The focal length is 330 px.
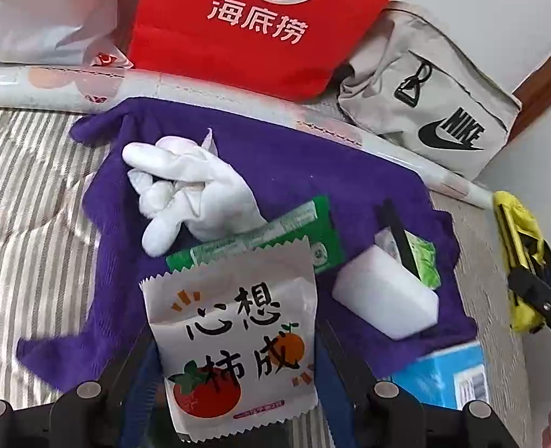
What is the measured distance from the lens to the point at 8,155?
0.19m

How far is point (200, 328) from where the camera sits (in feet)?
0.31

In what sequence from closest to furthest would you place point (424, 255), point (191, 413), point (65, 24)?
point (191, 413)
point (65, 24)
point (424, 255)

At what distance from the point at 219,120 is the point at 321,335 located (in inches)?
8.27

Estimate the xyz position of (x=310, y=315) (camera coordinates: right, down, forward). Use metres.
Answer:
(0.012, 0.029, 0.105)

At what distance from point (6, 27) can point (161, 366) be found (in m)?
0.27

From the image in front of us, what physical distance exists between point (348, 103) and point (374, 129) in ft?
0.16

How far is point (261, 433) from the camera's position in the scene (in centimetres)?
13.6

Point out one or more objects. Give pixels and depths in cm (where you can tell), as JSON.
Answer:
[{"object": "green tissue pack", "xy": [285, 234]}, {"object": "white snack packet", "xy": [233, 342], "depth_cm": 9.7}, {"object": "white glove", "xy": [187, 191], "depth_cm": 19.9}, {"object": "purple towel", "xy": [296, 169], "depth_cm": 30.9}, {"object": "white sponge block", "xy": [382, 299], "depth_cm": 24.2}]

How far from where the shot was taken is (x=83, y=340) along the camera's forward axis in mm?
153

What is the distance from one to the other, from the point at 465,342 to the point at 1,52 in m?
0.47

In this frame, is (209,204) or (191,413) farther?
(209,204)

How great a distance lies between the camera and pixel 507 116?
433mm

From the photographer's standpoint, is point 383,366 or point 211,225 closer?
point 211,225

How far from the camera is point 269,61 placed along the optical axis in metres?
0.32

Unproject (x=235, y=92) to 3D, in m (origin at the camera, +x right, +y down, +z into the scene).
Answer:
(-0.034, -0.121, 0.287)

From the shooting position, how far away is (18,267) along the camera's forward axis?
0.17 meters

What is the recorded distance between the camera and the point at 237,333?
9.7cm
